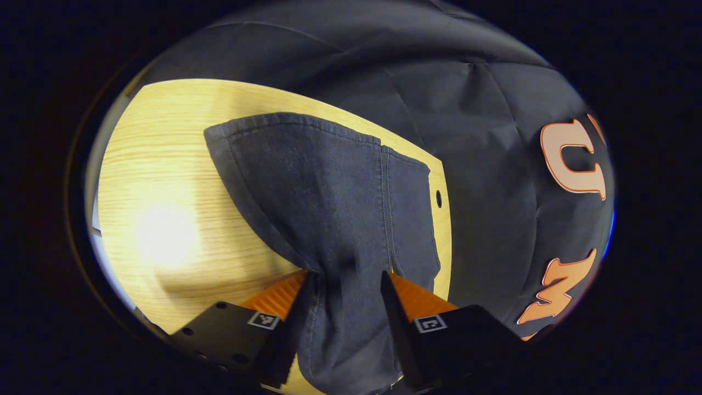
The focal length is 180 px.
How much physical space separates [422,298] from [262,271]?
0.412ft

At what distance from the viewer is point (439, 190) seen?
20.81 inches

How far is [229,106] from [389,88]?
660mm

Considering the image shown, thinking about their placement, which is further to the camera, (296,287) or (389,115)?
(389,115)

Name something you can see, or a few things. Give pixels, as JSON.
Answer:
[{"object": "pale wooden bench", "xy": [164, 164]}]

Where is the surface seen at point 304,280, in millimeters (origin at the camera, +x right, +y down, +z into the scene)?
(-34, 65, 112)

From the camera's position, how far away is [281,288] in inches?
3.78

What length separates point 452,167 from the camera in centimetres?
59.3

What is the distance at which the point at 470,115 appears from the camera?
467 mm

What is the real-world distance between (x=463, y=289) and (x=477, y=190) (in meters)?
0.465

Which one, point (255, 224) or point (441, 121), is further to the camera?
point (441, 121)

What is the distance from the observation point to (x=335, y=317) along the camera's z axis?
14.8 cm

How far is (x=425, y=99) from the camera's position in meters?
0.537

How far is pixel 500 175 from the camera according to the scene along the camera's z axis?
0.436 metres

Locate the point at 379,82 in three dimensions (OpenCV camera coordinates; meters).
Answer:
(0.109, -0.525, 0.531)

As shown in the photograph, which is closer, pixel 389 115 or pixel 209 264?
pixel 209 264

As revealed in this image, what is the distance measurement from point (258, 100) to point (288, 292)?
19.2 cm

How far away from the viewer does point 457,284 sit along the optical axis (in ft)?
1.856
